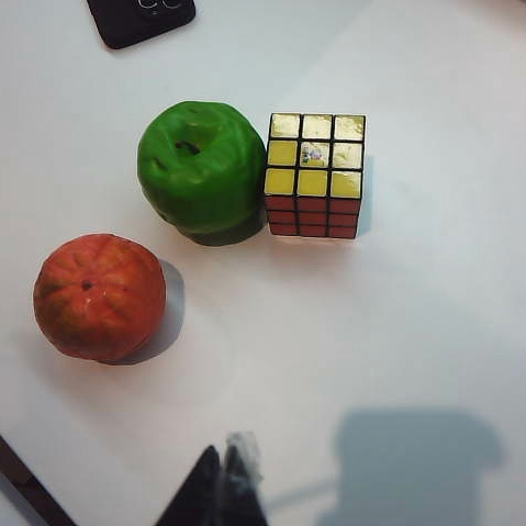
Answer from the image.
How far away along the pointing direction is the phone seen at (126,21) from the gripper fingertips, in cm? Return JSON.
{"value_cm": 37.9}

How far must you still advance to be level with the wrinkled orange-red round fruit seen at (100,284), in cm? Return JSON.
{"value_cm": 15.4}

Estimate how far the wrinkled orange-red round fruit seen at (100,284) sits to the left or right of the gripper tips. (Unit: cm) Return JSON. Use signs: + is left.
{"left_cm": 8.4}

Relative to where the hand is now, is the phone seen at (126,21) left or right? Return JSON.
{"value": "left"}

